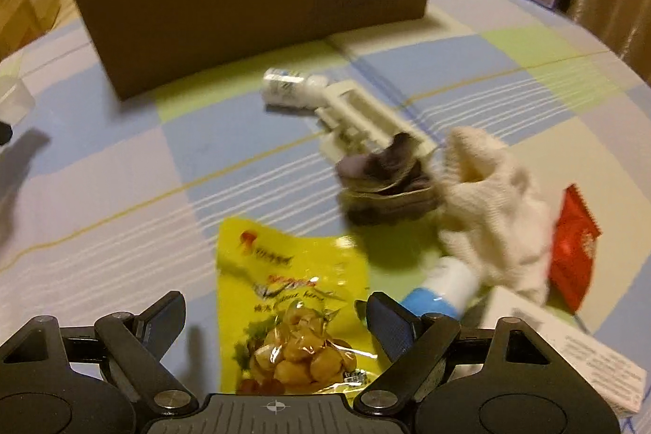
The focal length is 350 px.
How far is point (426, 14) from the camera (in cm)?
33.6
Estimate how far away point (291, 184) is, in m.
0.213
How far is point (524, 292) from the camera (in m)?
0.144
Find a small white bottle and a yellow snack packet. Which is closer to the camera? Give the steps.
Small white bottle: pixel (285, 88), depth ≈ 23.9 cm
Yellow snack packet: pixel (293, 332), depth ≈ 14.1 cm
Compare the depths: 14.1 < 23.9
Closer: yellow snack packet
